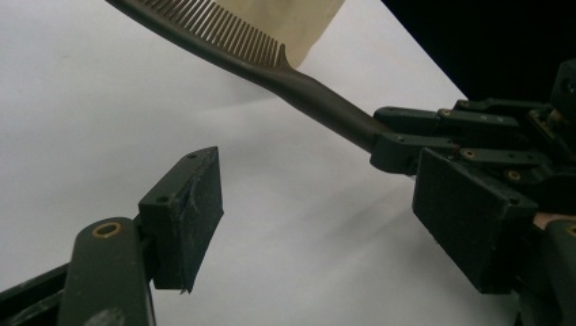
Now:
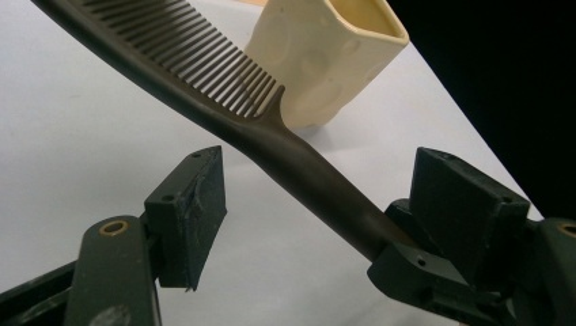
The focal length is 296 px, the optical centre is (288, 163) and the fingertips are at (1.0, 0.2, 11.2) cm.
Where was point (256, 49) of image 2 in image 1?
[225, 0]
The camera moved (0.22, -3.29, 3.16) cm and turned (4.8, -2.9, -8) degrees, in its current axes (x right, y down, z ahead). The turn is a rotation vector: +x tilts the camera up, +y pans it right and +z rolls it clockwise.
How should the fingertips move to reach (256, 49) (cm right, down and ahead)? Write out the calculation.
In image 1: (225, 0)
Lens distortion: small
Corrected for the turn = (225, 0) rotated by (-4.8, 2.9, 8) degrees = (263, 26)
Parallax in y = 26 - 49 = -23 px
Pixels from centre = 26 - 163 = -137 px
Depth = (focal length * move down - pixels from centre * move ahead) / parallax = (296 * (-3.29) - (-137) * 3.16) / (-23) = (-973.84 - (-432.92)) / (-23) = -540.92 / (-23) = 23.5 cm
Right of the camera = (x - centre x) * depth / focal length = (256 - 288) * 23.5 / 296 = -2.5 cm
Down from the camera = (y - centre y) * depth / focal length = (49 - 163) * 23.5 / 296 = -9.1 cm
From the fingertips = (right, down, depth) - fingertips = (-2.5, -9.1, 23.5) - (1.0, 0.2, 11.2) = (-3.5, -9.3, 12.3) cm
Would the fingertips close on that exact spot? no
